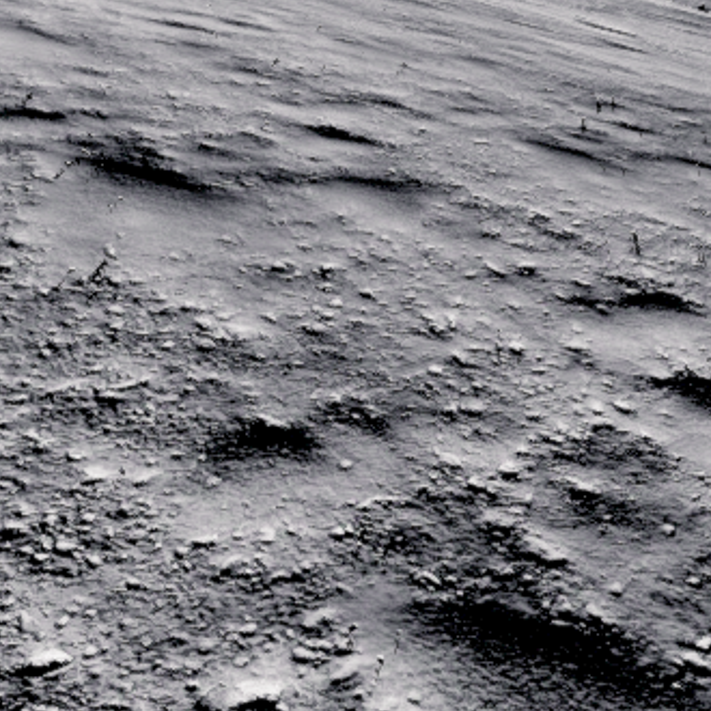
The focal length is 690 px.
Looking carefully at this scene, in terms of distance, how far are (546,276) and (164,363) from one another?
95.2 inches

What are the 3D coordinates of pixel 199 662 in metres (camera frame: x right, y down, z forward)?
(-0.43, 0.87, 2.04)

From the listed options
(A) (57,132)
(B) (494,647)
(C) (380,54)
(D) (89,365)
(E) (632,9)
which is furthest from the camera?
(E) (632,9)

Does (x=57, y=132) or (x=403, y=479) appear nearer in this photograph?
(x=403, y=479)

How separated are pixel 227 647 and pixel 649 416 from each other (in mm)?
2194

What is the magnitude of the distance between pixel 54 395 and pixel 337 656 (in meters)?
1.62

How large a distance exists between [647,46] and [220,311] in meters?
15.4

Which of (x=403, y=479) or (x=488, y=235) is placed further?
(x=488, y=235)

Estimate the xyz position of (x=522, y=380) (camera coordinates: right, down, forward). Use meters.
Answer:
(0.85, 0.12, 3.37)

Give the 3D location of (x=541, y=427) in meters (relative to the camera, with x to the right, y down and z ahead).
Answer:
(0.87, 0.33, 3.07)

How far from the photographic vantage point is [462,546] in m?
2.46

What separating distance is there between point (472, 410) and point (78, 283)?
2.08 m

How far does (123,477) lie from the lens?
263cm

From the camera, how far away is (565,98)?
351 inches

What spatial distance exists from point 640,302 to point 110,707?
361cm

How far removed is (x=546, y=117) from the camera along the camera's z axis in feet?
25.9

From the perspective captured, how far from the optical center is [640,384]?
11.2 feet

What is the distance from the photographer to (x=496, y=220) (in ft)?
16.6

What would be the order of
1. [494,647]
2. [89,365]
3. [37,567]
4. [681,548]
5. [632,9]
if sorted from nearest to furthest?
[494,647] < [37,567] < [681,548] < [89,365] < [632,9]

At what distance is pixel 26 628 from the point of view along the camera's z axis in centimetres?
211

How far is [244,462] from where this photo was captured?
9.01 feet

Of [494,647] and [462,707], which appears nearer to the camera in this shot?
[462,707]

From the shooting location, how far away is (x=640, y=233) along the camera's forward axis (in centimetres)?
527
